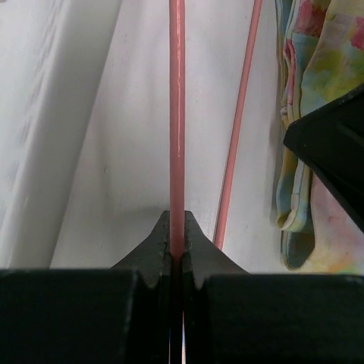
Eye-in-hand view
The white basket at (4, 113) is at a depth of 12.8 cm.
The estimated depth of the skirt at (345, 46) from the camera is 15.6 cm.
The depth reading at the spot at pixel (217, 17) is 16.1 cm.
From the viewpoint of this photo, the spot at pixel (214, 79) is 15.8 cm away.
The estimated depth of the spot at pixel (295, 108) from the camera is 15.9 cm.
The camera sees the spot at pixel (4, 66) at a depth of 12.8 cm.
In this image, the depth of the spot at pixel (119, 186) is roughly 14.1 cm.
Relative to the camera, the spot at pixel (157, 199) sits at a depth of 14.5 cm.
